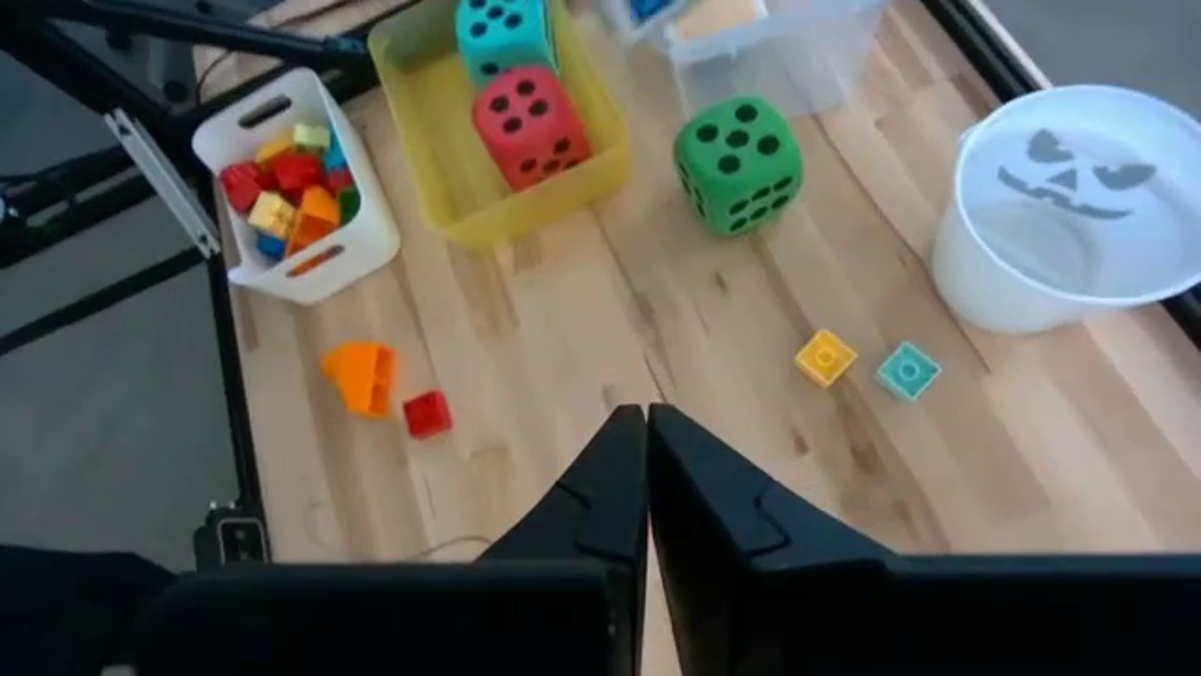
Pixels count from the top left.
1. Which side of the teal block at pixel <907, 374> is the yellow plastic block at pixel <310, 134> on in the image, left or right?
left
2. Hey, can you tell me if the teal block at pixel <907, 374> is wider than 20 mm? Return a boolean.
True
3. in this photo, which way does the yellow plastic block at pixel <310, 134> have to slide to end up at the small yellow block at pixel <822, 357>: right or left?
right
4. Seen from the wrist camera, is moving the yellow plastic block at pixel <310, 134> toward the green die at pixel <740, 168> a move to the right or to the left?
right
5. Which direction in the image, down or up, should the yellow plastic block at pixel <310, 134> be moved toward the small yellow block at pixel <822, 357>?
down
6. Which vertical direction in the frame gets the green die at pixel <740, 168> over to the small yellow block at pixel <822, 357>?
down
